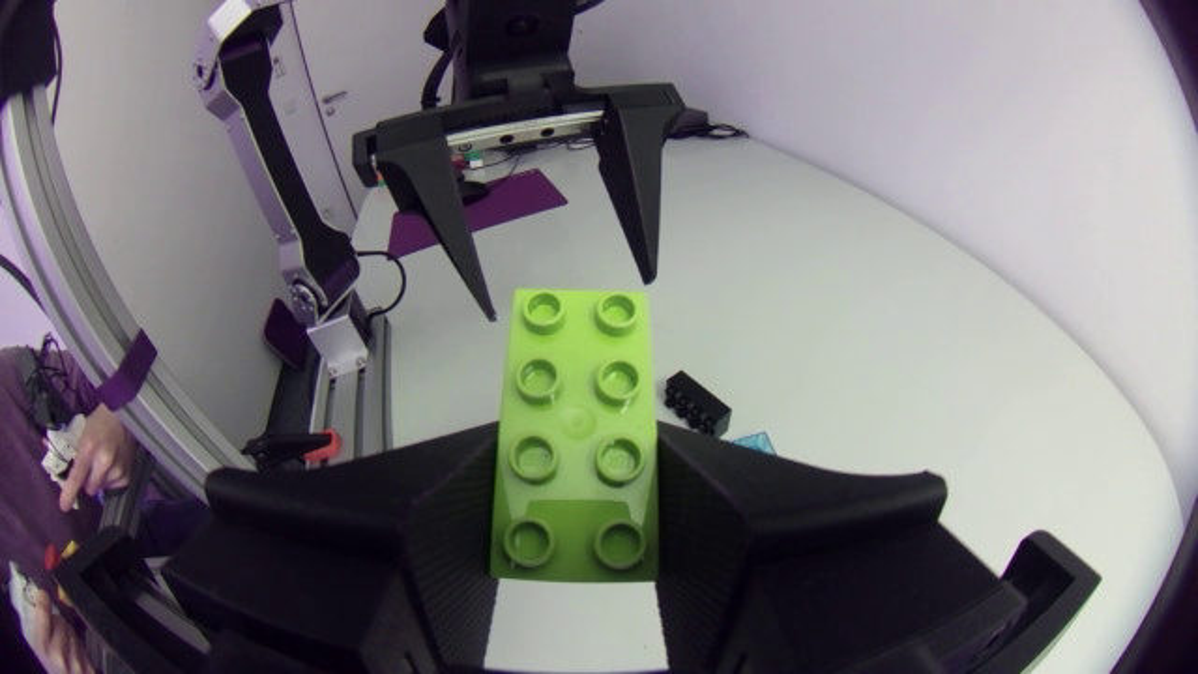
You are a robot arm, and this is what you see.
Would you mind estimating how wide the green block is?

33 millimeters

